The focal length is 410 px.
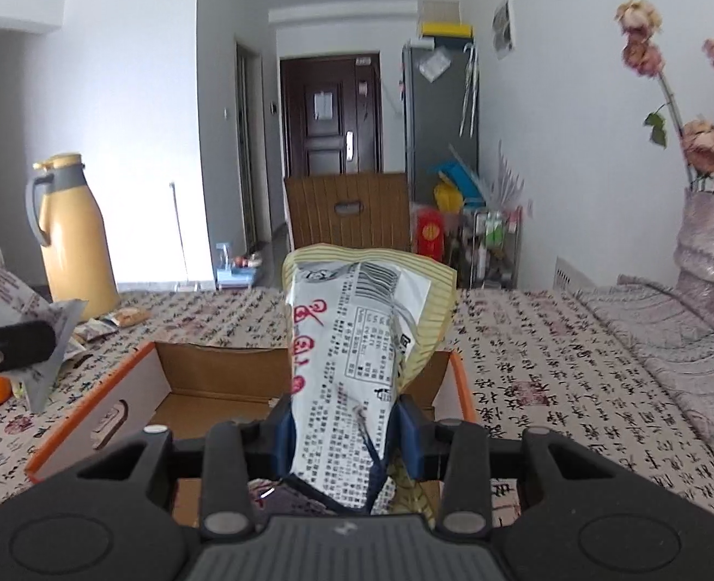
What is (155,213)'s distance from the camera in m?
2.709

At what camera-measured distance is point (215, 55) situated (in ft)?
8.633

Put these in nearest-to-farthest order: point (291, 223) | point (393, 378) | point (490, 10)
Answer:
point (393, 378) < point (291, 223) < point (490, 10)

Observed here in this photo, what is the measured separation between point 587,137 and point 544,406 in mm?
1203

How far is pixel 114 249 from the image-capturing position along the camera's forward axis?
2816 millimetres

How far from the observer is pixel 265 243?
408.8 cm

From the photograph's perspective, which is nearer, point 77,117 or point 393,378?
point 393,378

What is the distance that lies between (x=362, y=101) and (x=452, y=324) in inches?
173.86

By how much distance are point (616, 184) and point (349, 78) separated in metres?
3.993

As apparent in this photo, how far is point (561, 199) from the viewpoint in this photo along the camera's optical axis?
147.6cm

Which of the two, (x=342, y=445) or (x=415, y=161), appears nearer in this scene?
(x=342, y=445)

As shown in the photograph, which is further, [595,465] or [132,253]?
[132,253]

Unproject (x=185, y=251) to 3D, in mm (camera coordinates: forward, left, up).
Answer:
(2810, 1269, 295)

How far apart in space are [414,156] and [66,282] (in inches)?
107.69

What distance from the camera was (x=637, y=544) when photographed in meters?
0.041

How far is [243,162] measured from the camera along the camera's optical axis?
11.670 ft

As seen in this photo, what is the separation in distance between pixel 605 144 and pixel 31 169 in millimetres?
3972

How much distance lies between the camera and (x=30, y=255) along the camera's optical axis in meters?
2.848

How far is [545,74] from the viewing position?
1.463 meters

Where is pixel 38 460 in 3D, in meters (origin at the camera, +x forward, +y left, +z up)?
(0.219, 0.245, -0.127)

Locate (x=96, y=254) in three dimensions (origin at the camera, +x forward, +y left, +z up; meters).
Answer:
(0.630, 0.475, 0.071)

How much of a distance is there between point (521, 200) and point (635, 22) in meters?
1.638

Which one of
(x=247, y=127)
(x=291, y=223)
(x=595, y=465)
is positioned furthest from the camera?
(x=247, y=127)
